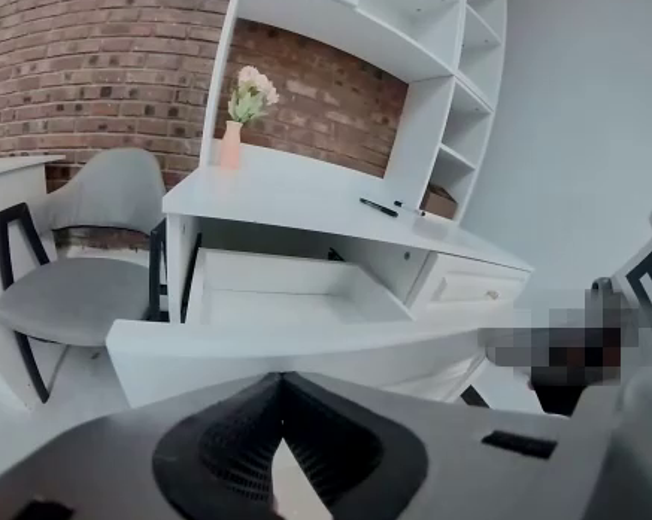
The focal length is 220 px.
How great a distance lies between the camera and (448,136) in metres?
0.950

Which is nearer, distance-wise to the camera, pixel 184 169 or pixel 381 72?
pixel 184 169

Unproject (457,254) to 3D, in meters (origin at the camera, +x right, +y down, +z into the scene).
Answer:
(0.242, -0.011, 0.404)

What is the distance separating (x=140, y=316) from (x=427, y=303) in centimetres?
61.1

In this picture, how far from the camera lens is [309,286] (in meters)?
0.474

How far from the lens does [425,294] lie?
414 mm

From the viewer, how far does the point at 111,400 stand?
1.605 ft

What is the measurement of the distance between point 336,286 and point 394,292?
0.420 ft

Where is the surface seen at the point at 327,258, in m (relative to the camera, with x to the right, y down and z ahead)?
(0.005, -0.005, 0.679)

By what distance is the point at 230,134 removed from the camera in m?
0.539

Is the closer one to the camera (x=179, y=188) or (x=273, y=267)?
(x=179, y=188)

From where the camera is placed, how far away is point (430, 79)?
70.9cm

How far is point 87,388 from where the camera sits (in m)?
0.463

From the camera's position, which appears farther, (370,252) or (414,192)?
(414,192)

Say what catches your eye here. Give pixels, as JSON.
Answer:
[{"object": "drawer", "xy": [282, 349]}]

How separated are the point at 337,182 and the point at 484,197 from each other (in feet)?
2.081

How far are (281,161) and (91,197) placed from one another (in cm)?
66.2

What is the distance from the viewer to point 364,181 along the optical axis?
0.924m
